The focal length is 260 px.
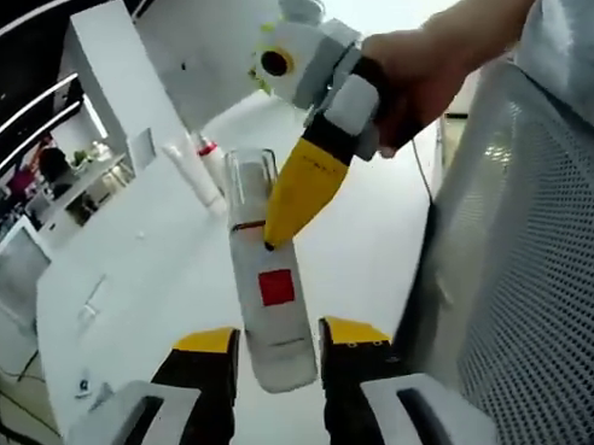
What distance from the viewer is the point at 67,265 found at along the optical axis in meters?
0.60

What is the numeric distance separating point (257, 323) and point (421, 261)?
0.25 m

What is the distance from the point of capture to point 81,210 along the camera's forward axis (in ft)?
9.15

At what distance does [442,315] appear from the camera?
0.678ft

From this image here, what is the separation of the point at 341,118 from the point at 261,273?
0.268 ft

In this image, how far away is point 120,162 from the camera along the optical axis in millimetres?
2132

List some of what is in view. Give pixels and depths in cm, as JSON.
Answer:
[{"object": "red-capped bottle", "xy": [213, 158], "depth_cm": 45.5}, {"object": "white table", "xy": [167, 264], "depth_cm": 42.9}, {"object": "white bottle", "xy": [273, 308], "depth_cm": 10.6}, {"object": "white tube", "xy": [185, 168], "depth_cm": 42.2}]

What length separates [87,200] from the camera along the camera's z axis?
2.92 m

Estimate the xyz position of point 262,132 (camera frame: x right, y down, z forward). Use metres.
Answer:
(-0.112, -0.298, 0.804)

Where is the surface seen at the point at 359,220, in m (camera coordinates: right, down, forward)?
(0.089, -0.003, 0.361)

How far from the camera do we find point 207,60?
2.62 m

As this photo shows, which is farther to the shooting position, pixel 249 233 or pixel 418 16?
pixel 418 16

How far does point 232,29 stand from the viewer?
2230 mm

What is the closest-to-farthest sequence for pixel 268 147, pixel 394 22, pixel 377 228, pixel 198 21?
pixel 377 228
pixel 268 147
pixel 394 22
pixel 198 21

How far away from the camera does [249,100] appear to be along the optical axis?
1.35 m

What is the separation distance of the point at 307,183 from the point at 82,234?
1.07 metres

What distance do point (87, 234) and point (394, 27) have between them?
2.59 metres

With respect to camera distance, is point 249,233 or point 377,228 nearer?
point 249,233
